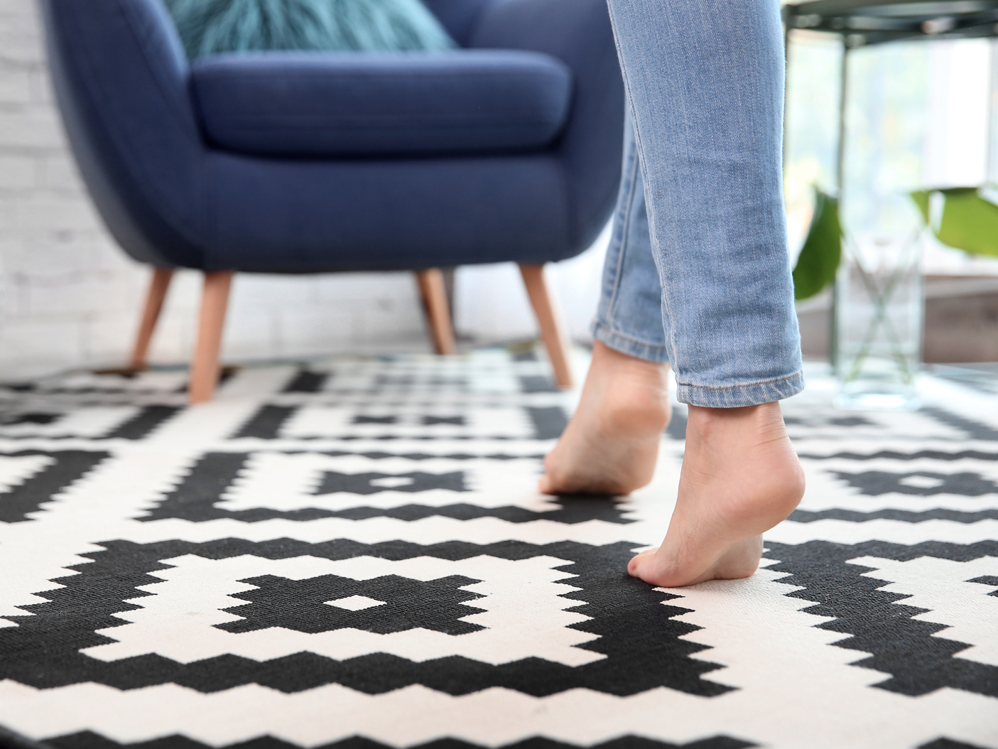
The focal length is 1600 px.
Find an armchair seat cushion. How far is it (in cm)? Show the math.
Position in the image: (380, 104)
Opposite edges: (194, 100), (569, 100)
Size in the image = 569 − 194 = 375 px
Real size ≈ 51.2 cm
Distance from the camera = focal length × real size / size in the image = 1600 × 51.2 / 375 = 218.5 cm
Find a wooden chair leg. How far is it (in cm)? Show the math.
Position in the image: (209, 335)
Opposite edges: (199, 401), (219, 271)
Size in the image = √((219 − 199)² + (401 − 271)²) = 132 px
Real size ≈ 18.6 cm
Distance from the camera = focal length × real size / size in the image = 1600 × 18.6 / 132 = 225.5 cm
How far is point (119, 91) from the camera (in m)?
2.102
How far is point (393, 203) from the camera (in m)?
2.216
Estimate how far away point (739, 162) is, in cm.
114.8
